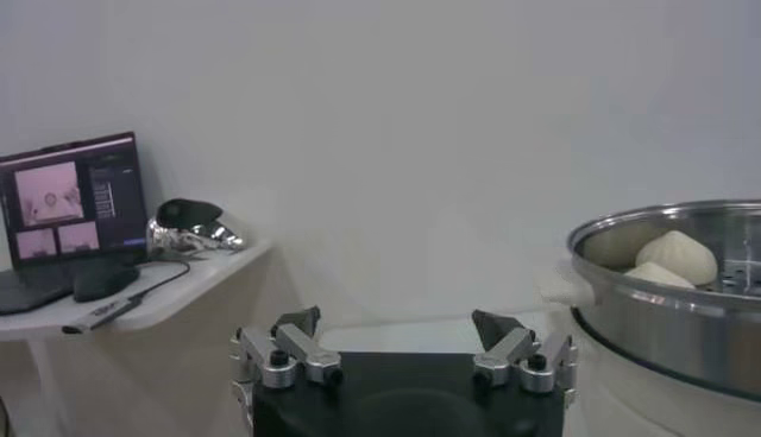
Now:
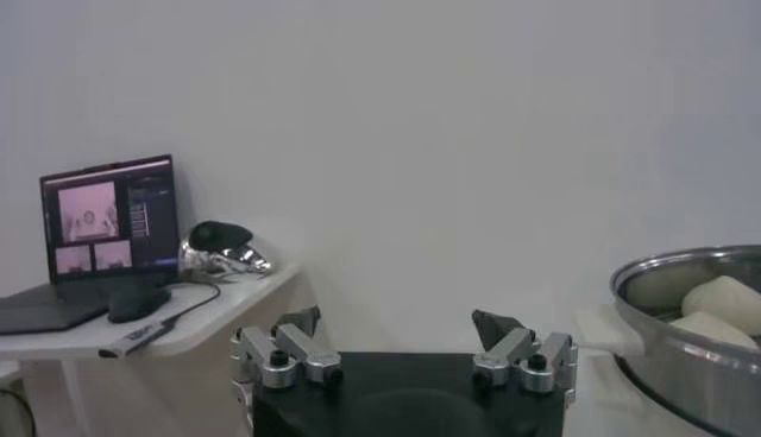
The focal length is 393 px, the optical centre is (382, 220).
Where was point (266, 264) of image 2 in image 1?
[238, 240]
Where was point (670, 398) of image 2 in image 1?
[617, 342]
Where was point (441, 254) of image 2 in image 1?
[412, 225]
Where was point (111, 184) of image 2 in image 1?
[71, 164]
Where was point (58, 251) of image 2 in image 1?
[19, 235]
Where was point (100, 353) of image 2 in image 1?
[64, 329]
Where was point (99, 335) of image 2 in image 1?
[64, 314]
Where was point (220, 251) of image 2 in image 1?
[190, 228]
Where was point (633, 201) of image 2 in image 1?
[595, 166]
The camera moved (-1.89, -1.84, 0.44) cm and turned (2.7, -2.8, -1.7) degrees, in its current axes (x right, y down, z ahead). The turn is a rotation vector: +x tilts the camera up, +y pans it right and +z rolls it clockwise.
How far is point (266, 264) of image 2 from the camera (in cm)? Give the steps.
Match in image 1: (238, 240)
Lens distortion: small
With the camera's turn undone = (238, 240) rotated by (-2.7, 2.8, 1.7) degrees = (258, 254)
Shift in y = 254 - 264 = -10 px
Pixels from centre = 254 - 220 = 34 px
Depth = (focal length · move down - pixels from centre · move ahead) / shift = (393 · (-1.84) - 34 · 0.44) / (-10) = (-723.12 - 14.96) / (-10) = -738.08 / (-10) = 73.8 cm
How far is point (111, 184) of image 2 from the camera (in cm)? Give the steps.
Match in image 1: (71, 164)
Lens distortion: small
With the camera's turn undone = (71, 164) rotated by (-2.7, 2.8, 1.7) degrees = (104, 176)
Shift in y = 176 - 184 = -8 px, too small to triangulate
Estimated depth ≈ 83.6 cm
